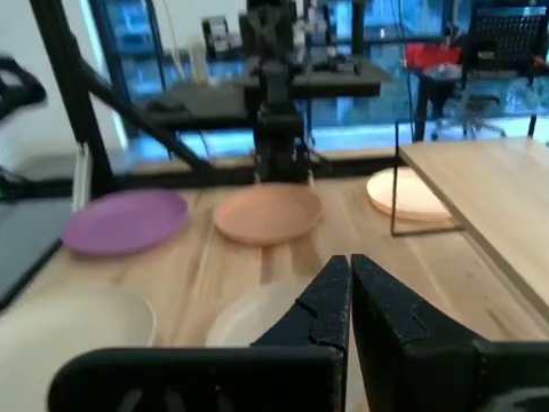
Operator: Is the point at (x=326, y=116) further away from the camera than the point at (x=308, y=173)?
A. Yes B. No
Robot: A
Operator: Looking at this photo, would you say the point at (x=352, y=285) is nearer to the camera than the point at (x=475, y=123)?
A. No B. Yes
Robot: B
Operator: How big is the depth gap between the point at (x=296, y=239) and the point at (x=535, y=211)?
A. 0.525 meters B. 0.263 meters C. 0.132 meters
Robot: B
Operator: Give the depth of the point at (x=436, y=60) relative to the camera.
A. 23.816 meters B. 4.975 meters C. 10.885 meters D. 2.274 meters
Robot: D
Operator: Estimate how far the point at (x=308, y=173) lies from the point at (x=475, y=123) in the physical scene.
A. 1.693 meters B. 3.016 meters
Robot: B
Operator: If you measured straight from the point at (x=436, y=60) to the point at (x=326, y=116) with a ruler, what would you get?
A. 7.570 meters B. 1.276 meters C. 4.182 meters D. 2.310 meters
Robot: B
